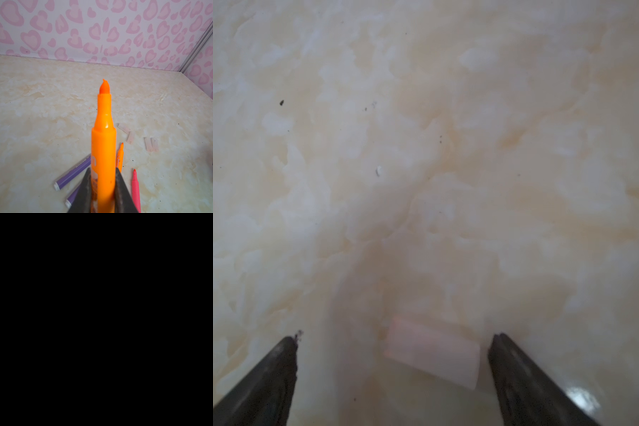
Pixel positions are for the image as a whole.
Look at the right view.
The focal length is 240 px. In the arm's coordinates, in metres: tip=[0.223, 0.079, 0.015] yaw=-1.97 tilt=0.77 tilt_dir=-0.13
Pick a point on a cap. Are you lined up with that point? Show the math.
Cap: pixel (434, 352)
Spot straight below the gripper: (398, 342)
Offset right in the image ≈ 0.015 m
Offset up in the image ≈ -0.003 m
Image right, in the arm's axes = (cos(yaw), sin(yaw)) = (cos(-1.97), sin(-1.97)) = (-0.389, -0.921)
Image up, in the arm's axes = (-sin(yaw), cos(yaw)) = (0.921, -0.389)
Move = offset right * image right + offset up * image up = 0.015 * (-0.389, -0.921) + (-0.003) * (0.921, -0.389) = (-0.009, -0.013) m
New position = tip + move = (0.223, 0.079) + (-0.009, -0.013) = (0.214, 0.066) m
Length of the move = sqrt((-0.009)^2 + (-0.013)^2) = 0.016 m
Lined up (within 0.02 m)? 0.016 < 0.02, so yes
